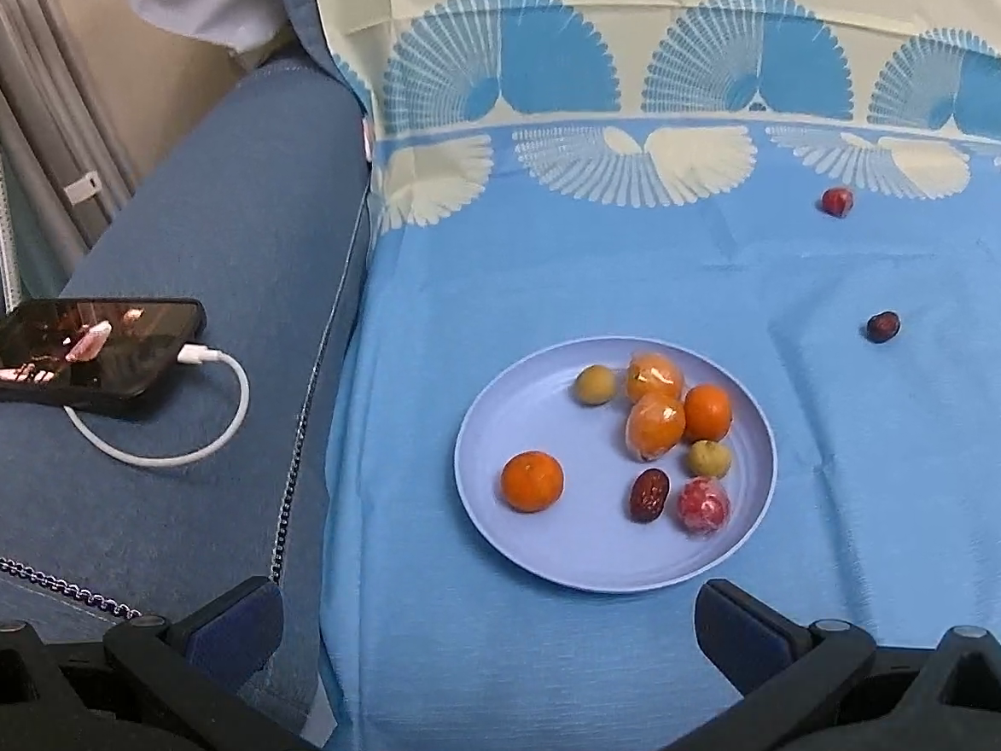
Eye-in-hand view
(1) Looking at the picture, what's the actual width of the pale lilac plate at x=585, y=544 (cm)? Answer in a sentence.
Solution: For the pale lilac plate at x=585, y=544, the width is 19.7 centimetres.
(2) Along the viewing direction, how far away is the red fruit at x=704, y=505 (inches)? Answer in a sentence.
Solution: The red fruit at x=704, y=505 appears at a camera distance of 13.4 inches.
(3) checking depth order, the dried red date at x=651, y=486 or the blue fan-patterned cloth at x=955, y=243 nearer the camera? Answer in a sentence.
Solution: Of the dried red date at x=651, y=486 and the blue fan-patterned cloth at x=955, y=243, the shallower in depth is the dried red date.
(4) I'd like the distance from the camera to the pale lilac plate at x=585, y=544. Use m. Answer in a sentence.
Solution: In this image, the depth of the pale lilac plate at x=585, y=544 is roughly 0.363 metres.
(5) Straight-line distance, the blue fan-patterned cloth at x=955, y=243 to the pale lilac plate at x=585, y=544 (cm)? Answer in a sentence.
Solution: As the crow flies, the blue fan-patterned cloth at x=955, y=243 to the pale lilac plate at x=585, y=544 is 49.4 centimetres.
